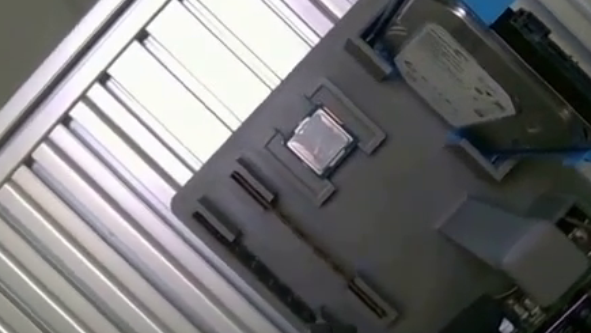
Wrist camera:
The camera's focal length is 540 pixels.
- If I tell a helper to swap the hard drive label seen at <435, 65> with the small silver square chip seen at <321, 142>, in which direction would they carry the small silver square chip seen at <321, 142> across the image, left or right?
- right
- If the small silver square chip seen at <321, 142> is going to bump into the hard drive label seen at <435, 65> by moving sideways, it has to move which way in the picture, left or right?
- right
